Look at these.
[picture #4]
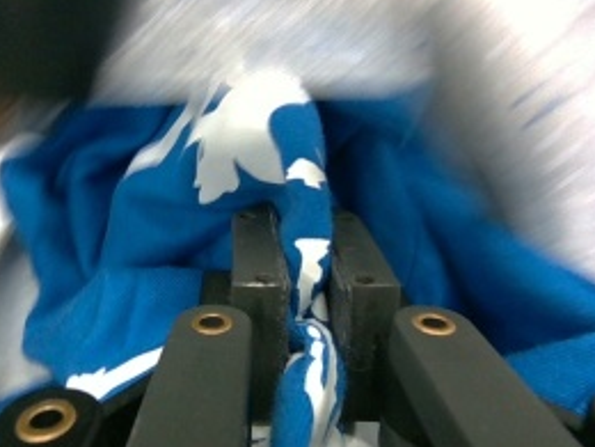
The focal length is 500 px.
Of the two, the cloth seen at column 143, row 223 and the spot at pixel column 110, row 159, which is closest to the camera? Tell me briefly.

the cloth seen at column 143, row 223

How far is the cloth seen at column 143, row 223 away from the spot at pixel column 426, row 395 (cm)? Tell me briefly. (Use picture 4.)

approx 6.7 centimeters

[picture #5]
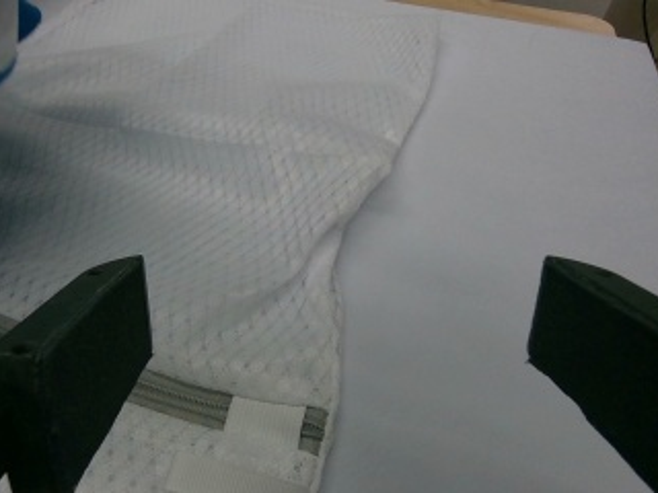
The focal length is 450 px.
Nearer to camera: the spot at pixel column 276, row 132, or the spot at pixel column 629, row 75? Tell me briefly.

The spot at pixel column 276, row 132 is nearer.

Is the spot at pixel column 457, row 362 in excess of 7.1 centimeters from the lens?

yes

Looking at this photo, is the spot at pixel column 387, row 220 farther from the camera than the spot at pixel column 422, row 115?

no

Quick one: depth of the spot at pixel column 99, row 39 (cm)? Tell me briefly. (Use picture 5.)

The depth is 29.8 centimeters.

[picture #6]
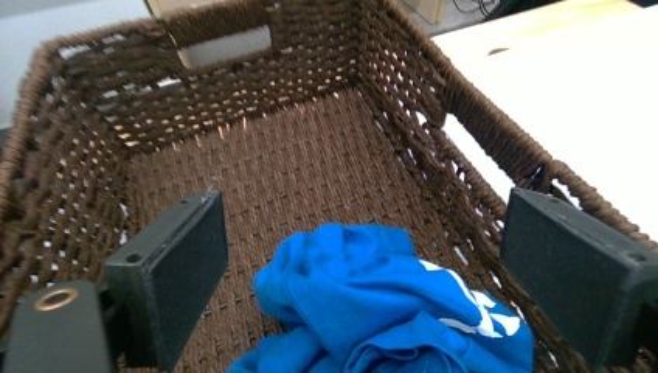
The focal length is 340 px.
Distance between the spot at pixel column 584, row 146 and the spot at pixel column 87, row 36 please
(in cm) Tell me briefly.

Close to 42.6 centimeters.

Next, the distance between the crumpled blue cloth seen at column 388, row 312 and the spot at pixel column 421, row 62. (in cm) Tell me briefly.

Around 17.4 centimeters, point to point.

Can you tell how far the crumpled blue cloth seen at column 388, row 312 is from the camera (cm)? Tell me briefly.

16.1 centimeters or so.

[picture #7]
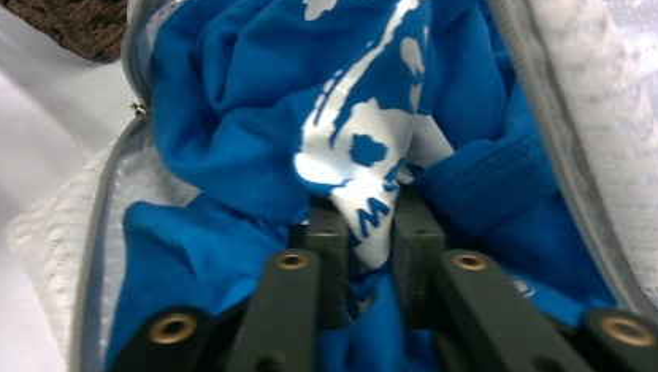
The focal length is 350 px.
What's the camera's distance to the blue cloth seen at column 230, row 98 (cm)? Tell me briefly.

9.6 centimeters from the camera.

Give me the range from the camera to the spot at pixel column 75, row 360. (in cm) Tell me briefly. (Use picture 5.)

Estimated at 6.4 centimeters.

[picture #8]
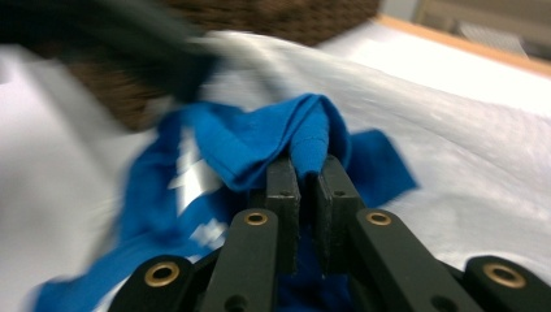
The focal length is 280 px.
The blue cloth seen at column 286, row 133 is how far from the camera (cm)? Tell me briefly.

That's 10.3 centimeters.

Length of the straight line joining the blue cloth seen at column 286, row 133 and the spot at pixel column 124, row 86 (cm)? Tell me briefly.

roughly 15.7 centimeters

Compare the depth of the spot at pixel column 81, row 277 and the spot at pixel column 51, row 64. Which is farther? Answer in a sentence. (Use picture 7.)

The more distant is the spot at pixel column 51, row 64.

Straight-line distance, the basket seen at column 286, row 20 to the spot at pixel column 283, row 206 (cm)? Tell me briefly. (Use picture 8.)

It's about 25.3 centimeters.

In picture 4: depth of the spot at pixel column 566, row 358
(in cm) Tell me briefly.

I'd say 8.6 centimeters.

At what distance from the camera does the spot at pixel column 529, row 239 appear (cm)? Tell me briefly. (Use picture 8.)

It's 15.7 centimeters away.

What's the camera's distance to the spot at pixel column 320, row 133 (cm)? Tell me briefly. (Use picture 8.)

Around 10.0 centimeters.

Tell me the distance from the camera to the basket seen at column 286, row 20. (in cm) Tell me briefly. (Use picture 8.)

Approximately 28.2 centimeters.

